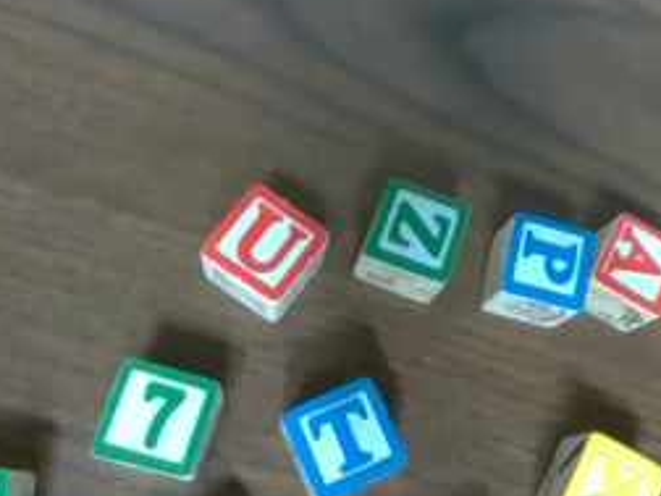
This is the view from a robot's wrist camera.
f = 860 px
Which of the point at [601, 484] and the point at [512, 98] is at the front, depth-wise?
the point at [601, 484]
How far away from the viewer does the point at [200, 324] sit (centimetres)? Round it.
approx. 30 centimeters
Between the point at [163, 35] and the point at [531, 426], how far is it (centimetres)? Round it.
approx. 20 centimeters
Compared with the point at [163, 35], is the point at [546, 245] farther from the camera? Yes or no?
no
How far away from the viewer does the point at [531, 426] sit (centimetres)? Round it.
approx. 30 centimeters
the camera and the point at [557, 72] less than 40 centimeters apart? Yes or no?
yes
